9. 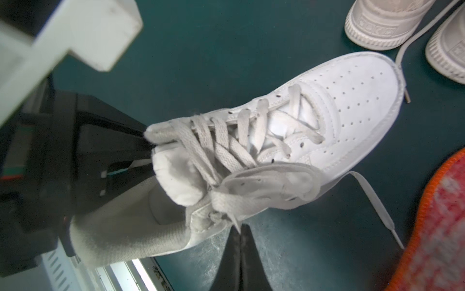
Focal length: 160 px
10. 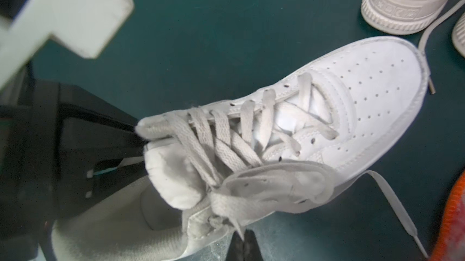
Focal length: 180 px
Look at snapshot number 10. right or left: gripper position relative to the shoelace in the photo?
Left.
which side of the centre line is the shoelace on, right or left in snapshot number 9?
Right.
